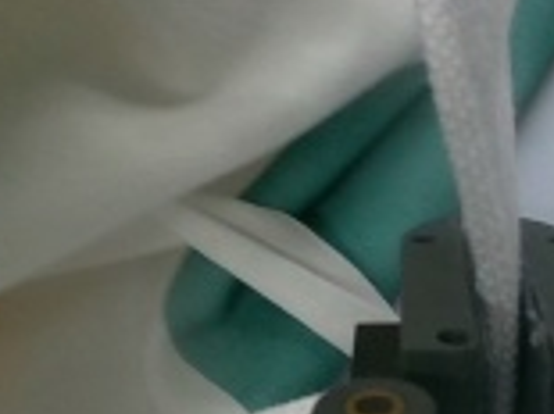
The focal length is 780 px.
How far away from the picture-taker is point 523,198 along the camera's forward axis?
0.538ft

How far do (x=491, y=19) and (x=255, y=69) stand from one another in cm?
6.1

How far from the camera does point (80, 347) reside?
170 millimetres

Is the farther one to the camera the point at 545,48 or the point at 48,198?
the point at 545,48

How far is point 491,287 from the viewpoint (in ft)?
0.286

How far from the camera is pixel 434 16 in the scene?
81 millimetres

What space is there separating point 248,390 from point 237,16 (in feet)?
0.215

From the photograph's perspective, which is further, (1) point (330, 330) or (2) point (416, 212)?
(2) point (416, 212)

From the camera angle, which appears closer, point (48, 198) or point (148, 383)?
point (48, 198)

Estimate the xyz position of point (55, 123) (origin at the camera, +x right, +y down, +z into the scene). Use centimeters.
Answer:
(-3.4, -1.3, 13.2)

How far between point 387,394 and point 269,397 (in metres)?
0.069

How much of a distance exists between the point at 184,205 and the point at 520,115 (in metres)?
0.079

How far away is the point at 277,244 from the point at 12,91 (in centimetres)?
4.9

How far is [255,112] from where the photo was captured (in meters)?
0.139

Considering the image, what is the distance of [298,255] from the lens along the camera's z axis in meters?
0.141

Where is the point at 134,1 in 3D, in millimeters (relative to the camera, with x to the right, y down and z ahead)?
(-22, -32, 130)

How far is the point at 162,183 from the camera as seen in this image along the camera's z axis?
0.136m

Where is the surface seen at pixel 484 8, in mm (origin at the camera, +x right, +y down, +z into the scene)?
(23, -22, 84)

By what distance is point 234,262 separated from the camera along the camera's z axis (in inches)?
5.63

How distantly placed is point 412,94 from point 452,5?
8.2 centimetres

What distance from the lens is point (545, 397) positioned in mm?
76
